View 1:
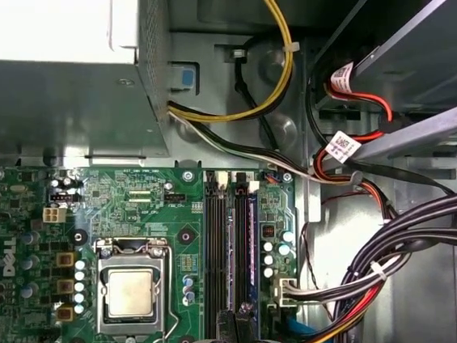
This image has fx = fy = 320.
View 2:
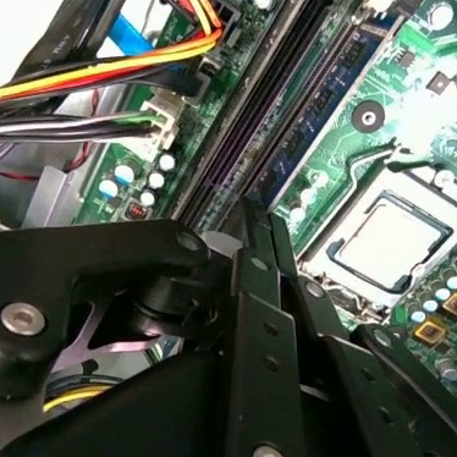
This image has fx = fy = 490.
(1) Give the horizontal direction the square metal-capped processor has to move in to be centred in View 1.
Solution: Right.
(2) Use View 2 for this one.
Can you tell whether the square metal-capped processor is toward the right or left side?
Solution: Right.
